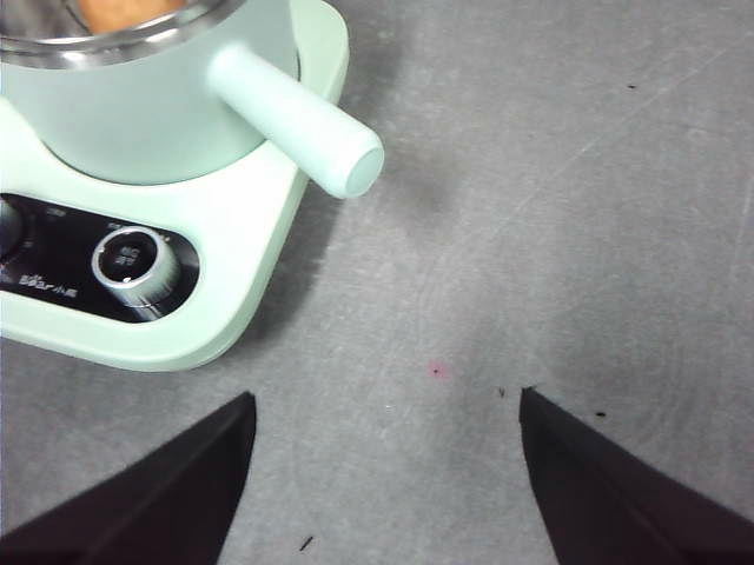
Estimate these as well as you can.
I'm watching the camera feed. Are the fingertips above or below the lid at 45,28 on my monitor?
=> Below.
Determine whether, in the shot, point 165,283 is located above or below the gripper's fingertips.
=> Above.
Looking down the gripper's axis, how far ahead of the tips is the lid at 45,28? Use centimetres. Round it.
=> 20 centimetres.
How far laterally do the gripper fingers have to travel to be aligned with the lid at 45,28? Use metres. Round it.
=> Left by 0.18 metres.
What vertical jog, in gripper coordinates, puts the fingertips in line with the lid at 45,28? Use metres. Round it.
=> Up by 0.09 metres.
